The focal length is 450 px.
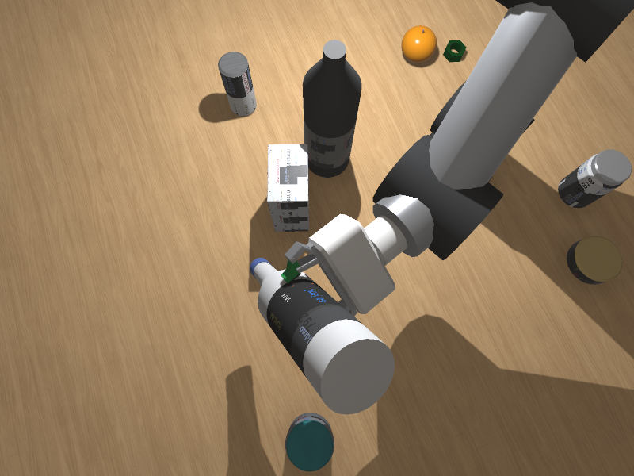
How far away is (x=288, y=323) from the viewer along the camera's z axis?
467 mm

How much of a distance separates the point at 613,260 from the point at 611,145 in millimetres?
255

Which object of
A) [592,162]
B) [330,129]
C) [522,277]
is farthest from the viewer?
[522,277]

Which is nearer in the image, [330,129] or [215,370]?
[330,129]

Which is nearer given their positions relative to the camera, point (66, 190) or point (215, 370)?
point (215, 370)

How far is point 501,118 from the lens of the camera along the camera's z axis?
47.6 centimetres

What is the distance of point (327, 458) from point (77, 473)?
1.368 ft

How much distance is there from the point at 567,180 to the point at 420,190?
463 mm

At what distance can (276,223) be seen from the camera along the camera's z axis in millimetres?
797

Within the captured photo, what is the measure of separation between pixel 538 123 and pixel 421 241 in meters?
0.55

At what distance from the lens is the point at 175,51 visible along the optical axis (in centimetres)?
95.6

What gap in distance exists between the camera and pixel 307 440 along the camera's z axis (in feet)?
2.12

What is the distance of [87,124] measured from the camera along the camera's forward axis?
0.91 m

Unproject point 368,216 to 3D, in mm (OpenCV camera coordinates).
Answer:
(98, -41, 856)

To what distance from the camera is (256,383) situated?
76.9 cm

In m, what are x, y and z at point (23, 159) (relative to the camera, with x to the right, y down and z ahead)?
(-0.574, -0.153, 0.882)

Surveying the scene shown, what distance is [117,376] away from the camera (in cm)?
77.1

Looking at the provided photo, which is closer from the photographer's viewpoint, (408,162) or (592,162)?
(408,162)

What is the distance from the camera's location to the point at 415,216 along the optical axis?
1.729ft

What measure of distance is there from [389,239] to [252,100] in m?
0.48

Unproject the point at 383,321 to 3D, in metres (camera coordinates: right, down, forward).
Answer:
(0.119, 0.148, 0.801)

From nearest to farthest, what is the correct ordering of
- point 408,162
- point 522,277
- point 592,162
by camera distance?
point 408,162 → point 592,162 → point 522,277

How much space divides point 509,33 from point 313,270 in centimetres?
49.9
